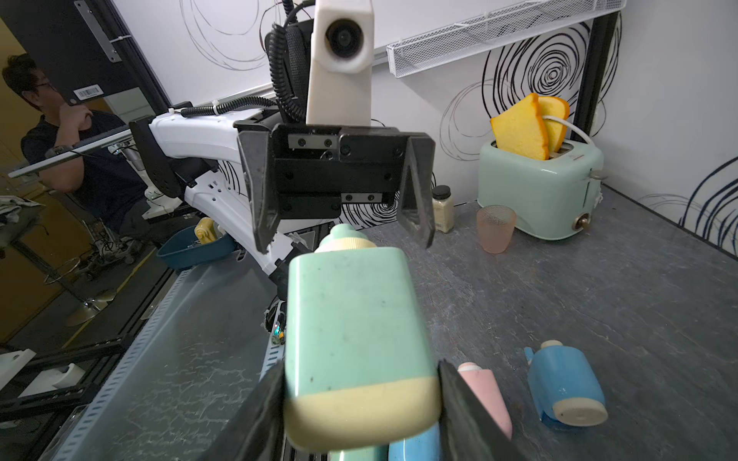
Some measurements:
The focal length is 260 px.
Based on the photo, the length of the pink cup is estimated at 9.7 cm.
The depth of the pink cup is 52.5 cm.
